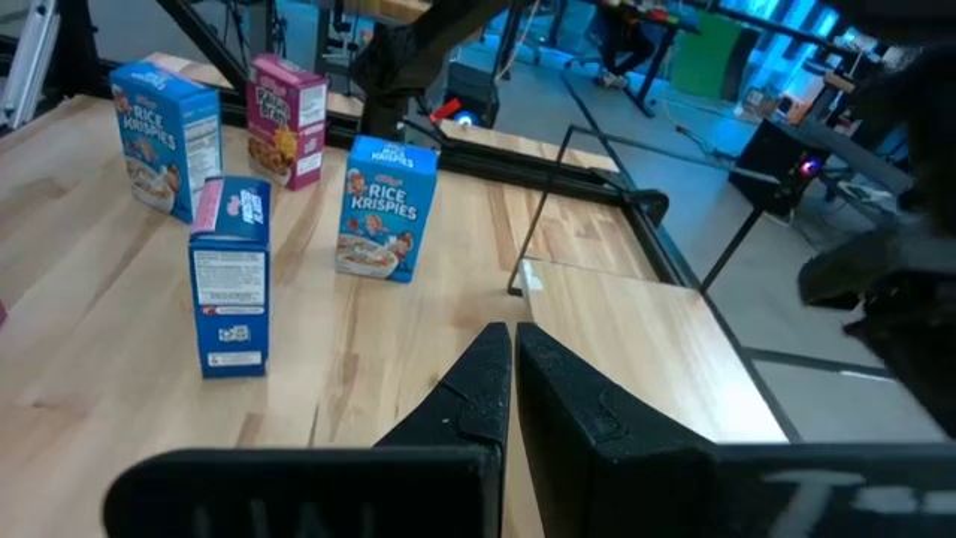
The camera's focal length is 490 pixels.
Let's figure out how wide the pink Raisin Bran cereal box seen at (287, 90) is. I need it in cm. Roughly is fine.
Around 8 cm.
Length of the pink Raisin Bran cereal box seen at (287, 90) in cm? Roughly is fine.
Around 13 cm.
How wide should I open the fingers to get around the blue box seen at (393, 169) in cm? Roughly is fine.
Around 7 cm.
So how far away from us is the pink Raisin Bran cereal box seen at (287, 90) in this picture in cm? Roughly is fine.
Around 48 cm.
